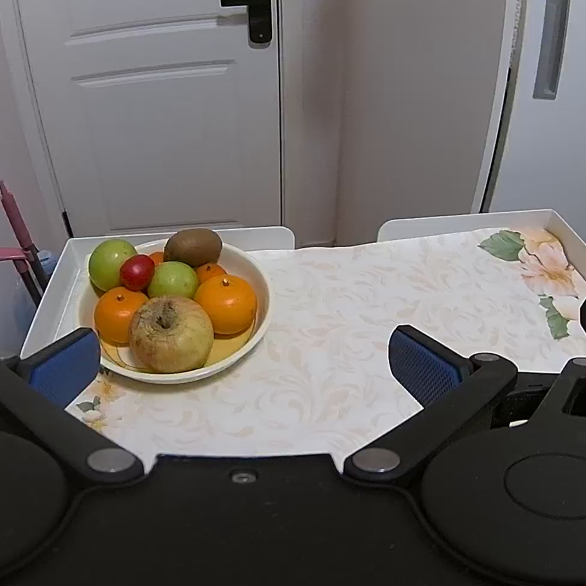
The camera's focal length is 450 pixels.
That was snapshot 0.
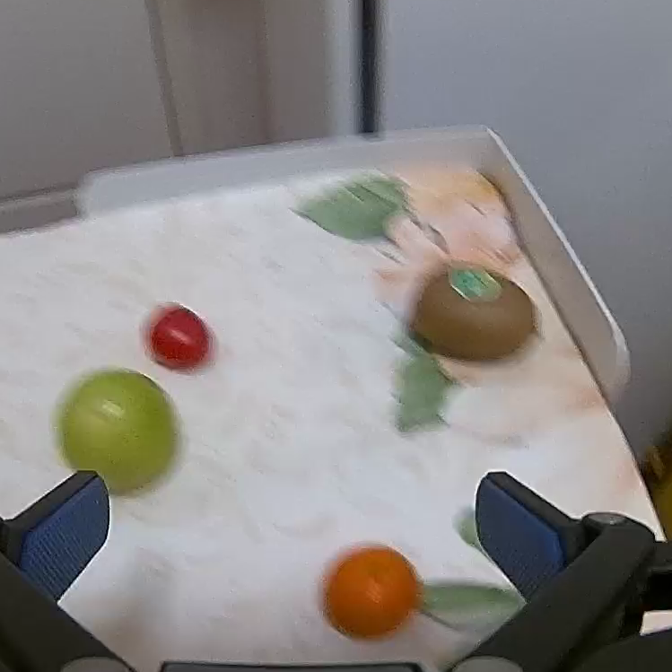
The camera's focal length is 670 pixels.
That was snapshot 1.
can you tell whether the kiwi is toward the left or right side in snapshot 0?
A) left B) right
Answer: A
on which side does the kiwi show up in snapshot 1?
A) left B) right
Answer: B
